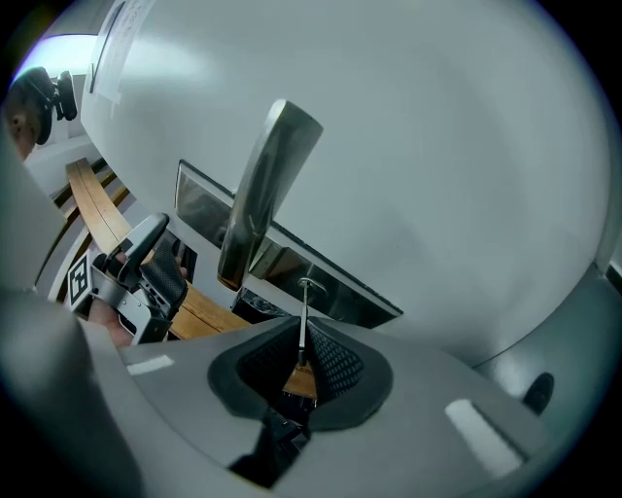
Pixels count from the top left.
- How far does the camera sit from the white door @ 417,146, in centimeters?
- around 7.8 cm
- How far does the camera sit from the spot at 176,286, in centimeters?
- around 16.9 cm
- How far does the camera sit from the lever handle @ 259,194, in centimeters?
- around 5.9 cm
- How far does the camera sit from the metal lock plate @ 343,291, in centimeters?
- around 15.9 cm
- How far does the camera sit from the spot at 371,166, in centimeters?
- around 9.4 cm
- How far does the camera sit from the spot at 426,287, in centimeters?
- around 13.9 cm
